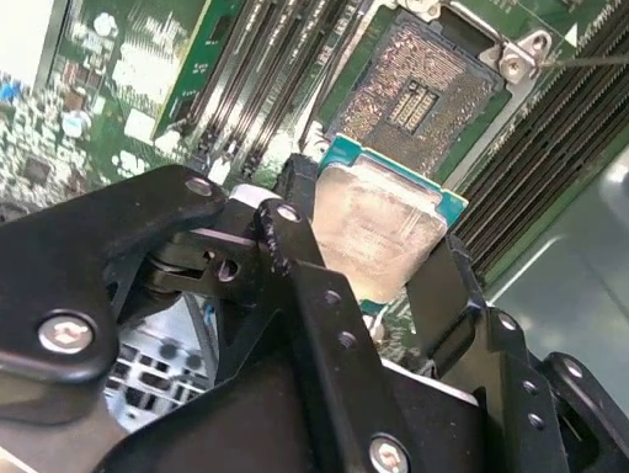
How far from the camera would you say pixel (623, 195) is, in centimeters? 20.1
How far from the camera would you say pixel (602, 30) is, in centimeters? 18.3
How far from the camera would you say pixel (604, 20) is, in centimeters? 18.2
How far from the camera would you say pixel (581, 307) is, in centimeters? 19.3
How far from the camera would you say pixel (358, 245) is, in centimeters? 14.8
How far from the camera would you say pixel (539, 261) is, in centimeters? 22.8
